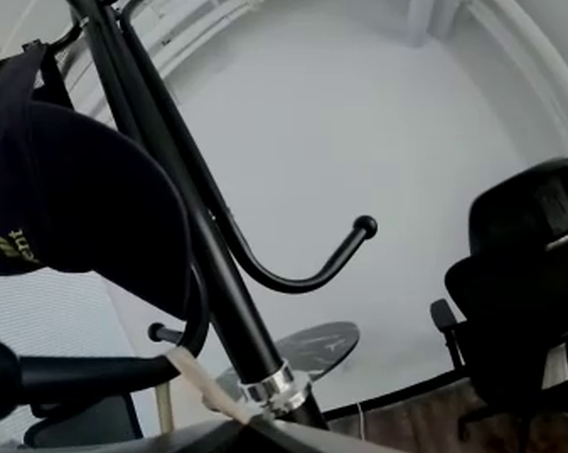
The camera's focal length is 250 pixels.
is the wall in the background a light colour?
yes, it's light grey or white
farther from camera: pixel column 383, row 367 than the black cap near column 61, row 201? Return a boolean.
true
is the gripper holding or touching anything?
no gripper fingers can be clearly seen, so i can't tell if it's holding anything.
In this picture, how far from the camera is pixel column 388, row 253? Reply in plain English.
In camera coordinates, pixel column 388, row 253 has a depth of 4.7 feet.
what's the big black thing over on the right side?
an office chair
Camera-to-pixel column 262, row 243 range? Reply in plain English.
The camera depth at pixel column 262, row 243 is 5.2 feet.
